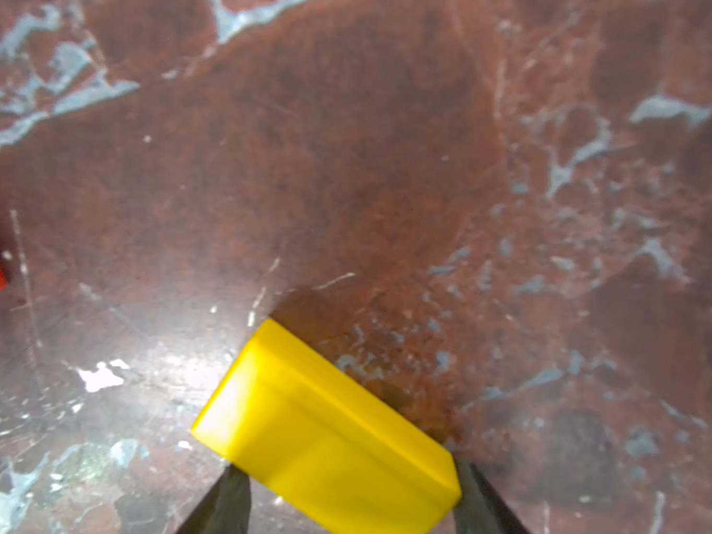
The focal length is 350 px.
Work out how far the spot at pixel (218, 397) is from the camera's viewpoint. 79 mm
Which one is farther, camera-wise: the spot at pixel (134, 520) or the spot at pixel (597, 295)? The spot at pixel (134, 520)
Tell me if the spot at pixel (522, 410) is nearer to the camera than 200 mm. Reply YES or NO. YES
